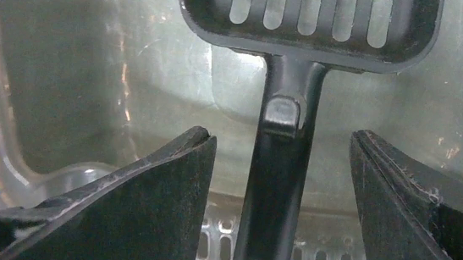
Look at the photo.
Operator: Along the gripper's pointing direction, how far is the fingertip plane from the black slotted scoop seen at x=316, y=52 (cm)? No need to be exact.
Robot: 2 centimeters forward.
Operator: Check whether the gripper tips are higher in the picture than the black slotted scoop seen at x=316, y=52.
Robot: Nope.
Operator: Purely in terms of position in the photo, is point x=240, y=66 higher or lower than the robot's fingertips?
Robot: Higher.
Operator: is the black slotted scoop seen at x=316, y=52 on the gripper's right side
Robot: Yep.
